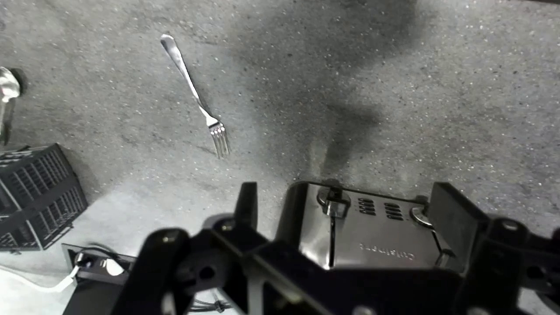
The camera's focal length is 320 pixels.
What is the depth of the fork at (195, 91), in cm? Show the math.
Real size ~ 19.8 cm
Endpoints: (167, 34), (227, 154)
Size in pixels = sqrt((227 - 167)**2 + (154 - 34)**2) = 134 px
Depth = focal length * real size / size in pixels = 320 * 19.8 / 134 = 47.3 cm
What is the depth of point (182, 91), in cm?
47.8
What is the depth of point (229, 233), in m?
0.11
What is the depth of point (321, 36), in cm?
41.6
